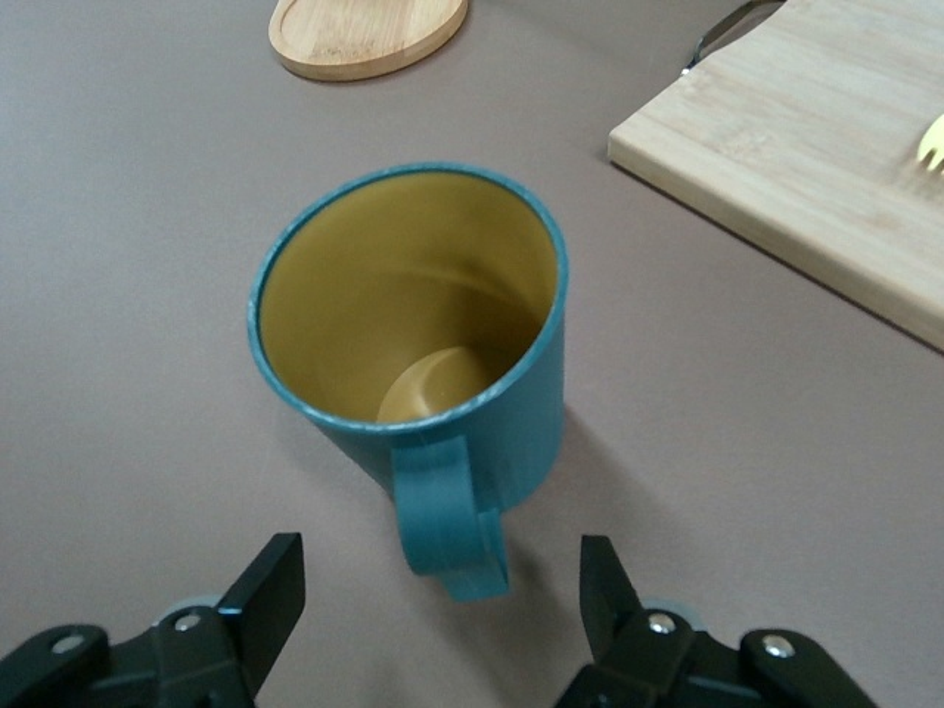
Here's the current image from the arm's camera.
Question: Which side of the photo, bottom or top, should a crop start from so that the handle located at x=450, y=539 disappears before the cup located at x=407, y=298?
Answer: bottom

Question: If the cutting board located at x=785, y=139 were knocked straight sideways toward the farther of the photo's left and right edges, which edge would it head for, left or right?
Answer: left

Question: If the camera may only move in a straight line, which of the handle located at x=450, y=539 or the cup located at x=407, y=298 is the longer trip to bump?
Answer: the cup

